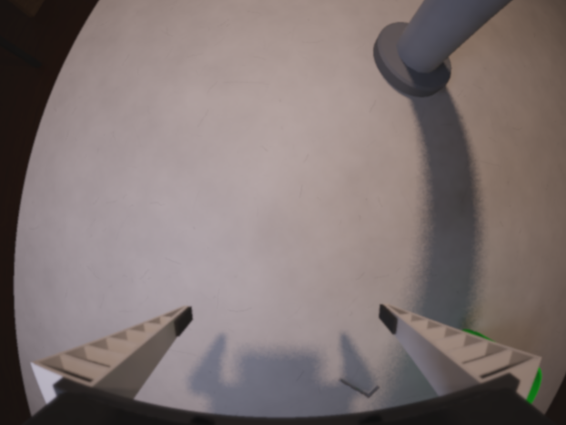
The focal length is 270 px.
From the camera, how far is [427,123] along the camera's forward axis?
0.249 meters

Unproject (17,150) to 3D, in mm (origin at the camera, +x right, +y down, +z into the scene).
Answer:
(-1734, -404, 1165)

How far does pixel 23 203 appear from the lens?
0.797ft

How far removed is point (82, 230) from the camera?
0.244 m

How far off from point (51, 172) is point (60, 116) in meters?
0.070

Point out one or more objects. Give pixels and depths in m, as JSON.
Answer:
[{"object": "hex key", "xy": [358, 389], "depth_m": 0.240}]

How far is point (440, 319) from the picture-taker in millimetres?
246

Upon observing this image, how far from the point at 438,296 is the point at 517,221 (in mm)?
145

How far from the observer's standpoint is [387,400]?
0.800ft

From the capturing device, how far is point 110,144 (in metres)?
0.245

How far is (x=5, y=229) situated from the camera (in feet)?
3.792

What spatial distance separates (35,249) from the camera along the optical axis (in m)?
0.242

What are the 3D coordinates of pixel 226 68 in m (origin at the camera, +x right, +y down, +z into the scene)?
(-0.057, -0.145, 0.248)

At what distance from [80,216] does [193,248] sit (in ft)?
0.463

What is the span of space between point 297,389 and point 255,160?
0.769 feet
